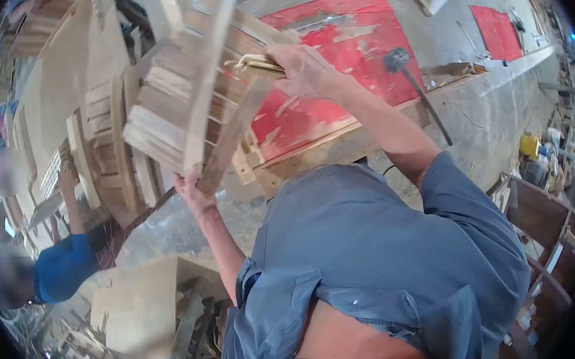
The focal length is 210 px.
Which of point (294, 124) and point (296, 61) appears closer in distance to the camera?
point (296, 61)

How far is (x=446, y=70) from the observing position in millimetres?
572

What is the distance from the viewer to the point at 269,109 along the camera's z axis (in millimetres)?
589

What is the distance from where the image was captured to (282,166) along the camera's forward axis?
588mm

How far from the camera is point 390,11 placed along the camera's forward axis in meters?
0.487

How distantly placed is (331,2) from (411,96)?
41.4cm

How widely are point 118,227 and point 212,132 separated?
0.899m

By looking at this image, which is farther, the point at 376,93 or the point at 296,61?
the point at 376,93

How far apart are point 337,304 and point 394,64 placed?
0.622 metres

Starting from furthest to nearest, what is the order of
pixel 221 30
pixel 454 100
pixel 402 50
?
1. pixel 454 100
2. pixel 402 50
3. pixel 221 30

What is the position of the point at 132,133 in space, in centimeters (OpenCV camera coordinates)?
(-35.5, -10.1, 37.5)

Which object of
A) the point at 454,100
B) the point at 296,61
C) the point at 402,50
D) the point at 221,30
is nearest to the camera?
the point at 296,61

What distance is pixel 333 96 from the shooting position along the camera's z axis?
294mm

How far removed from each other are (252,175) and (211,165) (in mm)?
182

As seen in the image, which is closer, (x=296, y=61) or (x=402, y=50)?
(x=296, y=61)

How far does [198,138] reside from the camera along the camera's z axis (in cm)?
40.7

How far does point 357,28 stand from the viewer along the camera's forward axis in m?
0.503

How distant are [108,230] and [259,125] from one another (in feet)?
2.964

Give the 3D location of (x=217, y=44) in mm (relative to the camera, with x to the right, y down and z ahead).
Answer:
(-151, -292, 367)

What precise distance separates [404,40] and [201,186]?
31.07 inches

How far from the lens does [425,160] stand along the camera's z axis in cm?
28.6

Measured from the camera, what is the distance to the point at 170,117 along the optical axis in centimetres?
38.3

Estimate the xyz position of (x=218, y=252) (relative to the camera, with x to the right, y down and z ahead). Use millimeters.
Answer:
(-159, 174, 451)
